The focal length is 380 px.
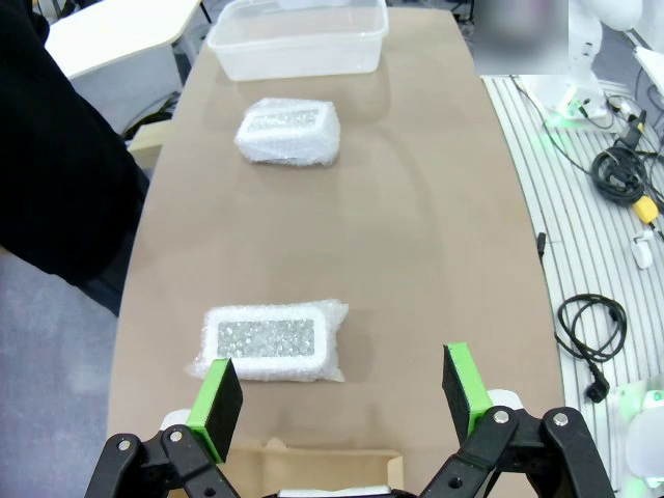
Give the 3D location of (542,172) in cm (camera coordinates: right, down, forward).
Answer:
(43.6, -17.4, 70.2)

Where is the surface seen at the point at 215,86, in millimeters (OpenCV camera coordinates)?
(-240, -336, 675)

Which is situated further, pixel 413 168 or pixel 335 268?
pixel 413 168

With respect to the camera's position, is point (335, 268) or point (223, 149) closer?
point (335, 268)

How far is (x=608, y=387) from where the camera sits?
1.552 ft

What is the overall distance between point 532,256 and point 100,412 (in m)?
1.671

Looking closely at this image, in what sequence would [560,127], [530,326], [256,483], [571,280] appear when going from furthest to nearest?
[560,127] > [571,280] > [530,326] > [256,483]

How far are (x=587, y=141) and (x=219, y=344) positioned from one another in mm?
887

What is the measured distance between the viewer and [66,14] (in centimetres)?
285.3

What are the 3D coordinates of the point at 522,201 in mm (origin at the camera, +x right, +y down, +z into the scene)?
(282, -80, 519)

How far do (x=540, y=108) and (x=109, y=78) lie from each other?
2745mm

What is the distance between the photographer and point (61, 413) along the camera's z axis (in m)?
1.295

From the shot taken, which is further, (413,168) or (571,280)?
(571,280)

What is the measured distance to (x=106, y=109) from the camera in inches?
80.23

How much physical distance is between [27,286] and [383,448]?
2.131m

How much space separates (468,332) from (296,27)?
0.706m

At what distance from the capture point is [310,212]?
1.745ft

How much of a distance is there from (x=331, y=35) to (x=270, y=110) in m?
0.172

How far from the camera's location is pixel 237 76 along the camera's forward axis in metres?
0.656

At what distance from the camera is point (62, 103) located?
1.488ft

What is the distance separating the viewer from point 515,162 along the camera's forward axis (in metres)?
0.714

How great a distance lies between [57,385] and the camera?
135.4 centimetres

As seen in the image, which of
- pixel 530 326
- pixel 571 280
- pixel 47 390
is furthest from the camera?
pixel 47 390
